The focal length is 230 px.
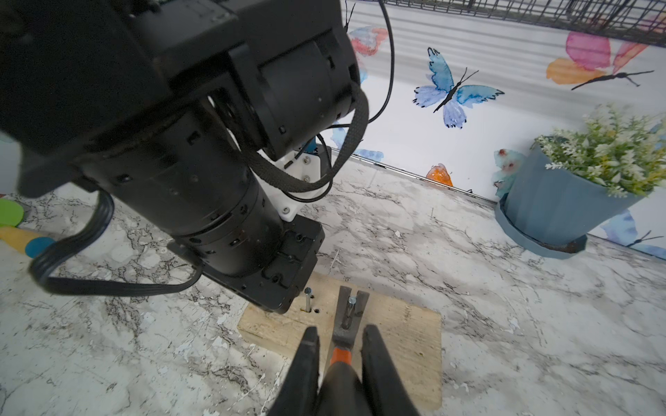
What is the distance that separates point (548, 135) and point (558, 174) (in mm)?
117

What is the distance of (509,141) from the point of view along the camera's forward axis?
417 millimetres

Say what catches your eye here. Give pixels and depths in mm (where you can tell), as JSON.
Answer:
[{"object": "upright nail", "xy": [351, 302]}, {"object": "block", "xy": [403, 335], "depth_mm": 237}]

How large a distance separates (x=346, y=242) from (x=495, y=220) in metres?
0.28

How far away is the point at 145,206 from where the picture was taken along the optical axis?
98mm

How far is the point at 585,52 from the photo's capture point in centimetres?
32.0

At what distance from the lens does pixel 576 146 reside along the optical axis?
1.021 ft

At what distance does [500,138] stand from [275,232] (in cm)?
45.1

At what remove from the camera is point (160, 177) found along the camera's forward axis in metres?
0.09

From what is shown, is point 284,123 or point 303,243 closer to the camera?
point 284,123

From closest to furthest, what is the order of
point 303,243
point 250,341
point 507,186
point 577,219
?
point 303,243
point 250,341
point 577,219
point 507,186

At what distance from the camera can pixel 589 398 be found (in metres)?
0.25

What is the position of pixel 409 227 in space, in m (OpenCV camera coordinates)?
(0.125, 0.033, 0.389)

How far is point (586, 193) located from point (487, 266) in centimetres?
14.6

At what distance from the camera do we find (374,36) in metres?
0.41

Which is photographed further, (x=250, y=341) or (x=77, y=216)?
(x=77, y=216)

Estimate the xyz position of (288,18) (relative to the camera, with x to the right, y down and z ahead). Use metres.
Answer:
(-0.017, -0.064, 0.085)

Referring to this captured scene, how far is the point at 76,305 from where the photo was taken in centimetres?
26.8
